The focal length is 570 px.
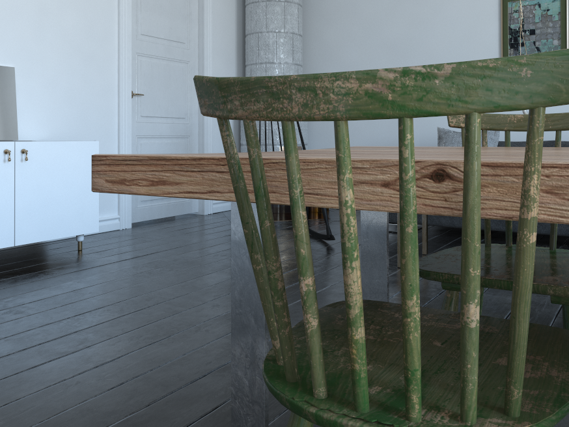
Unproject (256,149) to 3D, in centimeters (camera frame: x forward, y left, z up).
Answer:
(67, 3, 7)

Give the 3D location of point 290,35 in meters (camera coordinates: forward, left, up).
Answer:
(5.65, -0.06, 1.80)

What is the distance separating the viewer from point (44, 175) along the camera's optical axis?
11.7ft

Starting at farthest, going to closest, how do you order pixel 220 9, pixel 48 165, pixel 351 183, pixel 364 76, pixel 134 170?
pixel 220 9, pixel 48 165, pixel 134 170, pixel 351 183, pixel 364 76

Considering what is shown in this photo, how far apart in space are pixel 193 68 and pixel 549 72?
17.3 ft

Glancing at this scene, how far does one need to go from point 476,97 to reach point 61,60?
424cm

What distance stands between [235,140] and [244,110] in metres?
5.44

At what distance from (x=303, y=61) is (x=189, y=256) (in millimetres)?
3167

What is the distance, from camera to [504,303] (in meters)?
2.64

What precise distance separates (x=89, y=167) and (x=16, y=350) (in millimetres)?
1905

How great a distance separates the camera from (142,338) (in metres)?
2.25

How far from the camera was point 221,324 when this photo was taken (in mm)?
2386

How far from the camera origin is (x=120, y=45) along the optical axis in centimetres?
461

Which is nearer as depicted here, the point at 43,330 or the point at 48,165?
the point at 43,330

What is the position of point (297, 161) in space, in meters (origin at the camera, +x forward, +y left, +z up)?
(0.63, -0.01, 0.06)

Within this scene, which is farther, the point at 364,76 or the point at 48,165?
the point at 48,165

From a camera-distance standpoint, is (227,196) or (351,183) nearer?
(351,183)

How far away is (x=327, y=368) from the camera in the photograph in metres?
0.78

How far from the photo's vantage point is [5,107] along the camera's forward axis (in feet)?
12.7

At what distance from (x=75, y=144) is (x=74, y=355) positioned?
6.55 feet

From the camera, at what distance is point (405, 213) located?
1.88 feet

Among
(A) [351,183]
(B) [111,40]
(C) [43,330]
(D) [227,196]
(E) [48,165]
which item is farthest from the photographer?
(B) [111,40]

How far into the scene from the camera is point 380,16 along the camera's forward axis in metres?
5.56
